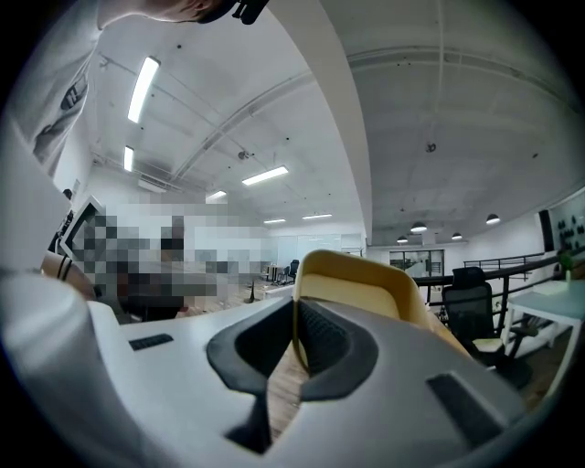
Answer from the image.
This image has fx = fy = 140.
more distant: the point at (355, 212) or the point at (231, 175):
the point at (355, 212)
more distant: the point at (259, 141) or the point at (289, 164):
the point at (289, 164)
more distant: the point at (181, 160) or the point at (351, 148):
the point at (181, 160)
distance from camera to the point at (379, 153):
8.3 feet
